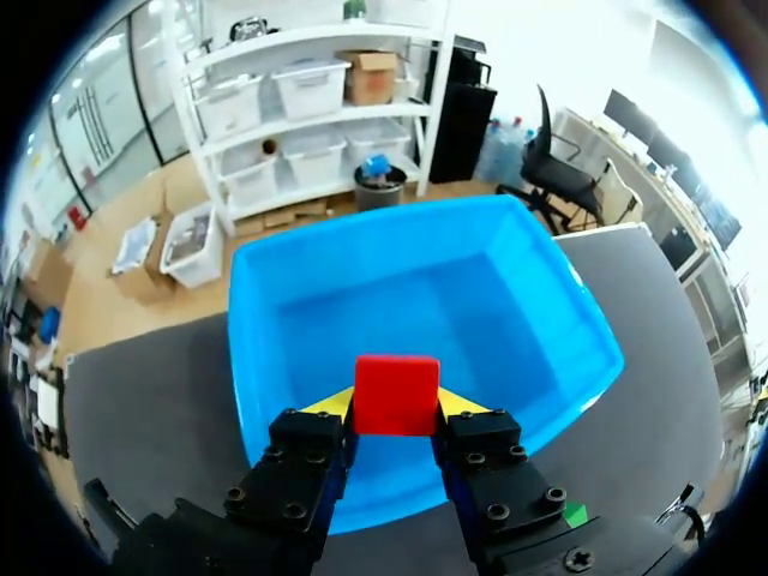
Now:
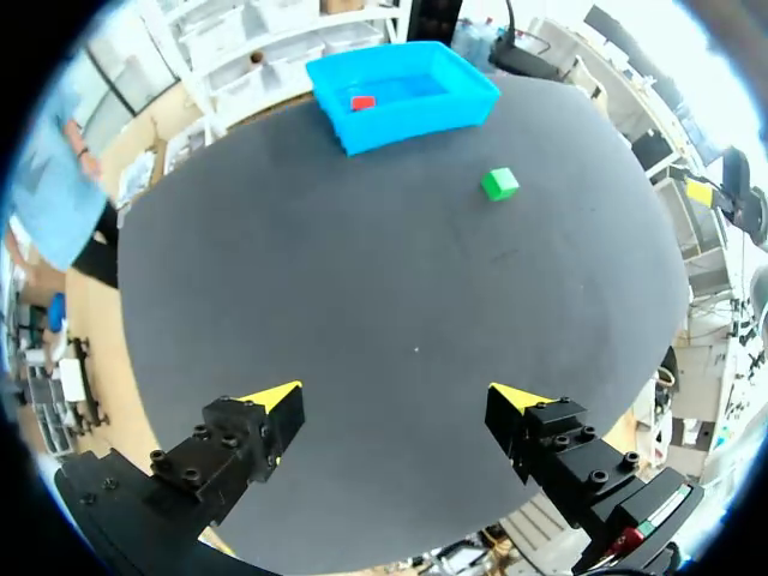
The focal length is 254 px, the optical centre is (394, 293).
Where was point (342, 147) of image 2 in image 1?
hidden
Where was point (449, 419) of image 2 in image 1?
out of view
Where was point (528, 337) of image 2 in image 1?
out of view
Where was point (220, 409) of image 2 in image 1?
on the gripper
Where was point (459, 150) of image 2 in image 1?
hidden
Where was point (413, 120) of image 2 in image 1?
hidden
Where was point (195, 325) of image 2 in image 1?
out of view
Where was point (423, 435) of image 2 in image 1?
out of view
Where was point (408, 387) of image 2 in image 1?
out of view
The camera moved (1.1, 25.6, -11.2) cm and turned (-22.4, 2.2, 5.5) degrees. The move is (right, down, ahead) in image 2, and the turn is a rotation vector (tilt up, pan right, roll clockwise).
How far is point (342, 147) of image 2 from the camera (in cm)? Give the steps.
In image 1: hidden, so can't triangulate
Depth by eye ≈ 28.4 cm
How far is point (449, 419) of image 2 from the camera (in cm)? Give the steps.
In image 1: out of view, so can't triangulate
Depth by eye ≈ 24.1 cm
